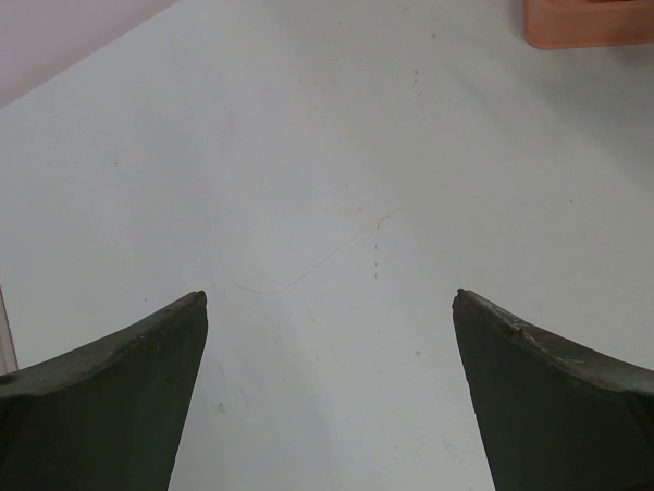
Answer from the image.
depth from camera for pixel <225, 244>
Approximately 40.3 cm.
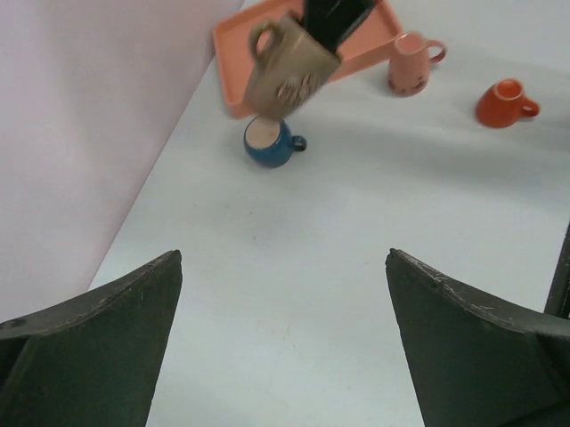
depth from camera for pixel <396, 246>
Approximately 53.2 cm.
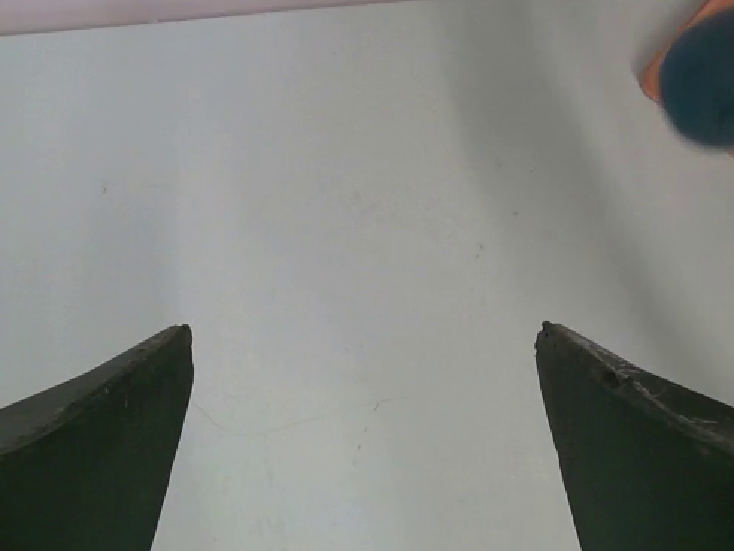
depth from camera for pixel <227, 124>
Approximately 53.2 cm.
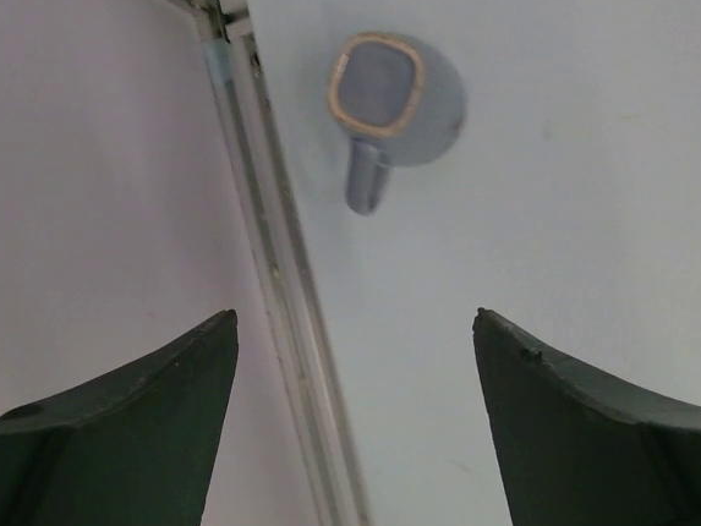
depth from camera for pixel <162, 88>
Approximately 29.2 cm.
